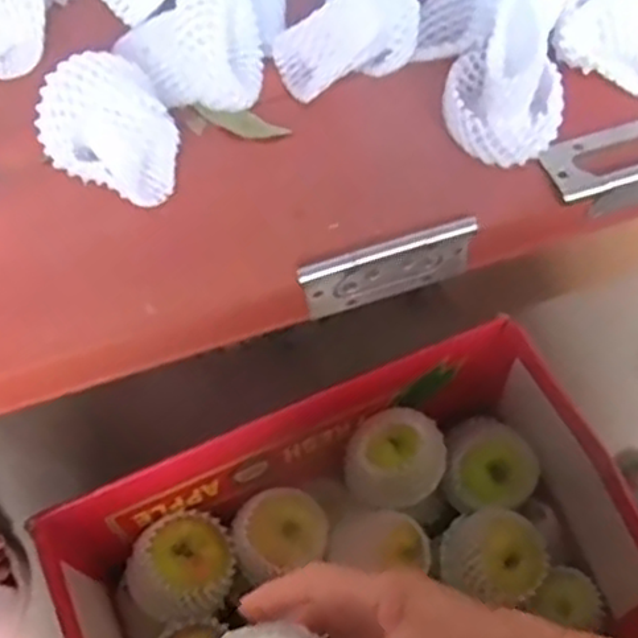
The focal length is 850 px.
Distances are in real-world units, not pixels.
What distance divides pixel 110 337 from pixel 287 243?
11.2cm

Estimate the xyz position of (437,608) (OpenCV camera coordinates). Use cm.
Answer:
(5.3, 12.8, 36.1)

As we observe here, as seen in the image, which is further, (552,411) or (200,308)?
(552,411)

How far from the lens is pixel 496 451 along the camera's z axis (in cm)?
65.5

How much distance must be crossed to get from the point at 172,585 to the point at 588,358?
514mm

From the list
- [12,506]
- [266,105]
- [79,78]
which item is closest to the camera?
[79,78]

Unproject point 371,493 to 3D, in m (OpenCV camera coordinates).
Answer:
(0.041, 0.135, 0.640)

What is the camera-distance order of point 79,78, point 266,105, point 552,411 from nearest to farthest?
point 79,78 → point 266,105 → point 552,411

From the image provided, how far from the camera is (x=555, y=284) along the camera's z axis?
928 millimetres

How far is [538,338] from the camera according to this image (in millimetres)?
920

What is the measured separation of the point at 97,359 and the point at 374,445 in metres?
0.237

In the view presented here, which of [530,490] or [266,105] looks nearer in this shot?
[266,105]

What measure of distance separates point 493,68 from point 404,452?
276 millimetres

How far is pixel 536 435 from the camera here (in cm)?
66.2

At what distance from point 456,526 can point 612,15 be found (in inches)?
14.10

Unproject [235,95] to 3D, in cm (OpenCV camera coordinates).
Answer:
(-4.7, -12.6, 51.9)

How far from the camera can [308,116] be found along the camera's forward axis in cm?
54.1

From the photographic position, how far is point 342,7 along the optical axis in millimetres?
509

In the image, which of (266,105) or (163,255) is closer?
(163,255)

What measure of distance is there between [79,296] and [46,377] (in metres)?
0.049

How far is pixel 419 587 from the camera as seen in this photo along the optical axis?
0.374m

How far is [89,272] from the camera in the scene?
19.27 inches

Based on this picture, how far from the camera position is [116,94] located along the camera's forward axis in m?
0.473
